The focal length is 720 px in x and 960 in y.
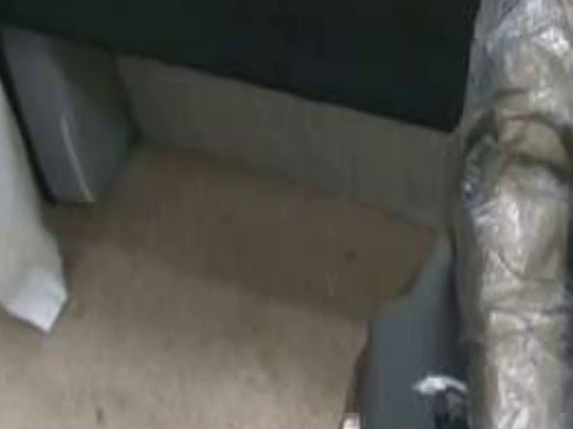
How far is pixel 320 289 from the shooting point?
25.70 inches

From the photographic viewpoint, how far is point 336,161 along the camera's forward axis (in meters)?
0.688

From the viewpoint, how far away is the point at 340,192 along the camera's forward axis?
2.333 ft

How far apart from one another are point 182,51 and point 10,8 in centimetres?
15.1

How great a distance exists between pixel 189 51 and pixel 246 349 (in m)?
0.190

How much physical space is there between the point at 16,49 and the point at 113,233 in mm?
151

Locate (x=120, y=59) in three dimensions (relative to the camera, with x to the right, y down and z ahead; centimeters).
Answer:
(-15.8, -11.3, 74.8)

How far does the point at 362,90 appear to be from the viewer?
19.90 inches

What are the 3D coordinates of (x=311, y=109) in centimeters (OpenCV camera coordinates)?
(2.6, -7.2, 66.8)

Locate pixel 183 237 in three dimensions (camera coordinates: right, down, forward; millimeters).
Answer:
(-95, 18, 717)

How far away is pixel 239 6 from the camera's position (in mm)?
515

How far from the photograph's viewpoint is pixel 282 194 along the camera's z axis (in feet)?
2.402

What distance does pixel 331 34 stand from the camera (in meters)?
0.491

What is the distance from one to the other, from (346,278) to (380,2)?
248 millimetres

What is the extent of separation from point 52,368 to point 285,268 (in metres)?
0.210

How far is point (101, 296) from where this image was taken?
681mm

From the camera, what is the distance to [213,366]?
61.3 cm
